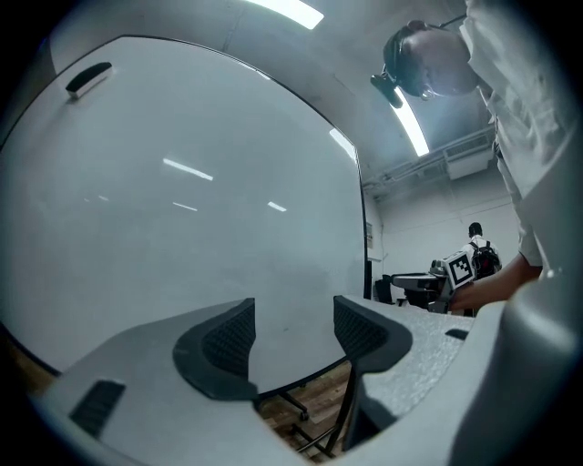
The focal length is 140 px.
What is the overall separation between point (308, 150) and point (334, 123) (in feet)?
7.571

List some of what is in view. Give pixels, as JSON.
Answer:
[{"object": "stand", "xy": [341, 418]}]

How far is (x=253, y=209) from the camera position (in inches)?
10.73

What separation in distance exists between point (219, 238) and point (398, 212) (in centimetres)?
394.8

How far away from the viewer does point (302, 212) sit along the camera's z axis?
34.2cm

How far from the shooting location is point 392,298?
8.556 ft

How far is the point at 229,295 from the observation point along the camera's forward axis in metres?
0.217

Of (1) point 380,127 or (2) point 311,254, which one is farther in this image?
(1) point 380,127

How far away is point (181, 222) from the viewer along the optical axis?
0.194 metres

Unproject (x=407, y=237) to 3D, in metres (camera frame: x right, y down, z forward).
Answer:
(2.655, 0.127, 2.677)

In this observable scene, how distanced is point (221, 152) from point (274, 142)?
0.151 m

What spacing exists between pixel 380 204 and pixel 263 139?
4058 millimetres

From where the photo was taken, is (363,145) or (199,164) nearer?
(199,164)

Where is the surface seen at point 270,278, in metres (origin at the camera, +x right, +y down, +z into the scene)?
(-0.047, 0.093, 0.265)

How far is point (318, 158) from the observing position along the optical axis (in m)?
0.420

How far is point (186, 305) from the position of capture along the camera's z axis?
17.4cm

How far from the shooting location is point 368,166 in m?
2.547

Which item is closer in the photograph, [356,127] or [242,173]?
[242,173]
